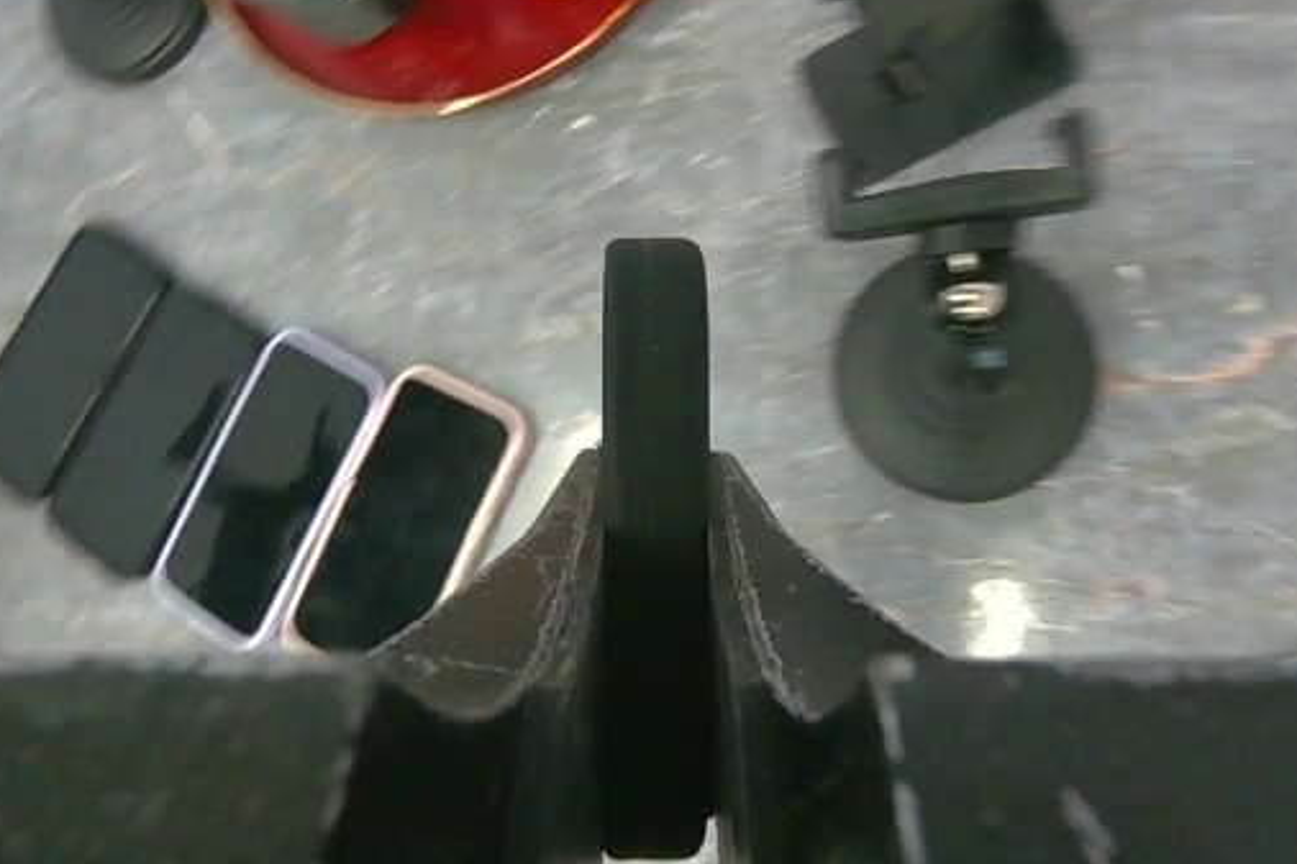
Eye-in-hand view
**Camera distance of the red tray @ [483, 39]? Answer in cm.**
52.3 centimetres

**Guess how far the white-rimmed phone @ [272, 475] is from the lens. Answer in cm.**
50.6 centimetres

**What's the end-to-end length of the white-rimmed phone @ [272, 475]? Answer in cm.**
16.2 centimetres

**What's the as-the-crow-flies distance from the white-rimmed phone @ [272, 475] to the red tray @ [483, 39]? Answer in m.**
0.249 metres

